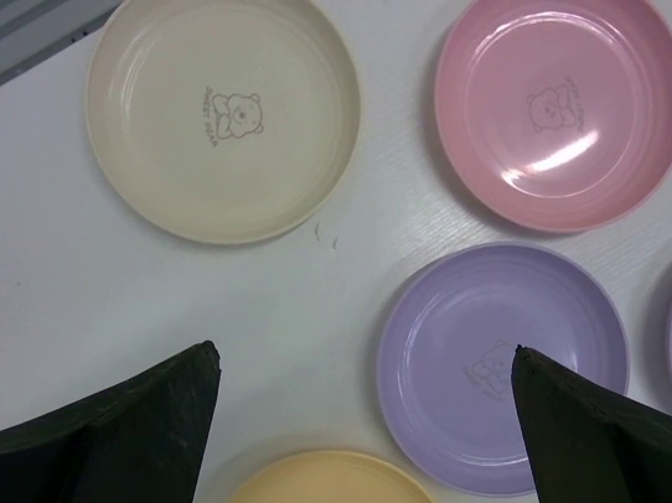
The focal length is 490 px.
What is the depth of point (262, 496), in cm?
38.1
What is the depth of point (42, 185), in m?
0.365
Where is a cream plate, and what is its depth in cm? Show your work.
Location: (222, 102)
Edge pixels: (87, 122), (358, 122)
Apparent size = 358 - 87 = 271 px
True size: about 20.0 cm
Depth = focal length * true size / apparent size = 490 * 20.0 / 271 = 36.2 cm
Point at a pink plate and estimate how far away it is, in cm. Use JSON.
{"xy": [562, 93], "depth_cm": 38.7}
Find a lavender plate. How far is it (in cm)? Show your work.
Location: (490, 297)
Edge pixels: (407, 455), (581, 269)
Apparent size = sqrt((581 - 407)^2 + (455 - 269)^2) = 255 px
True size: about 19.9 cm
Depth = focal length * true size / apparent size = 490 * 19.9 / 255 = 38.2 cm
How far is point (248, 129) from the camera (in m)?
0.371
